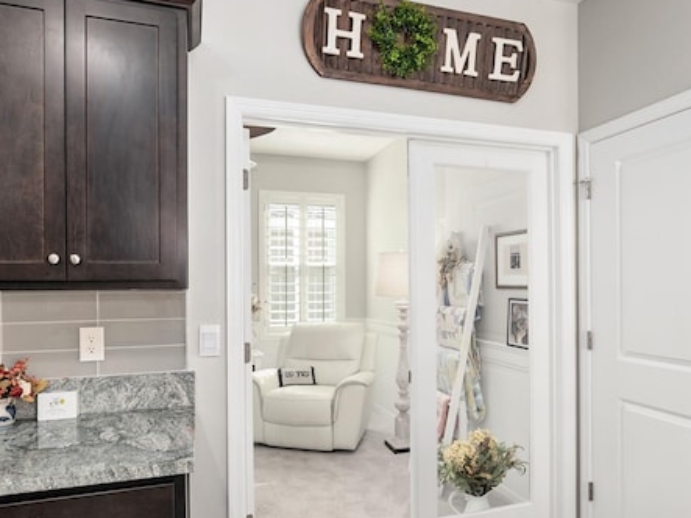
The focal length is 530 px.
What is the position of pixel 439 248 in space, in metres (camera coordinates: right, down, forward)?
(0.44, -0.04, 2.49)

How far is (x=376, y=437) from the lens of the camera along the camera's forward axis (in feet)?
14.7

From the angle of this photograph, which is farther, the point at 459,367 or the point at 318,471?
the point at 318,471

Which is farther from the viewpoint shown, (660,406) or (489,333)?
(489,333)

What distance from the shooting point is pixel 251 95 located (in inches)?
85.0

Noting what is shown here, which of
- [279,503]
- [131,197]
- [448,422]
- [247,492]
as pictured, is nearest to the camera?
[131,197]

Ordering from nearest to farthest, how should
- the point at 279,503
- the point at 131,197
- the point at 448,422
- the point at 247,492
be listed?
the point at 131,197, the point at 247,492, the point at 448,422, the point at 279,503

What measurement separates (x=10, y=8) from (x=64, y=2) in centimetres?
15

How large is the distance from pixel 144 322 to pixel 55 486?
2.45 ft

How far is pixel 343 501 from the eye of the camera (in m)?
3.18

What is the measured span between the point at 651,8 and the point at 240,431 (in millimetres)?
2429

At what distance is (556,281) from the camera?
8.47 feet

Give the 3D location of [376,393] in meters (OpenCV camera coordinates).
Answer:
(0.29, 1.24, 4.82)

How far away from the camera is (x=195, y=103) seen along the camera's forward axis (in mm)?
2087

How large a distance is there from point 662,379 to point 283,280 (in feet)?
12.8

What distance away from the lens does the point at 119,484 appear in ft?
4.61

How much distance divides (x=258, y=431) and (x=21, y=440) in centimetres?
279

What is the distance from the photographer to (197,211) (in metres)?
2.08

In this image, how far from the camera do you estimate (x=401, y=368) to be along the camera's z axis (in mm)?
4366

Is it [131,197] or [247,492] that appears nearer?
[131,197]

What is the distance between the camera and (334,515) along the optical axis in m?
2.99

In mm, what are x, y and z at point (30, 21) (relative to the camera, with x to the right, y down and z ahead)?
(-929, -700, 1641)

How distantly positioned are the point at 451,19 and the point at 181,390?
1.94 meters
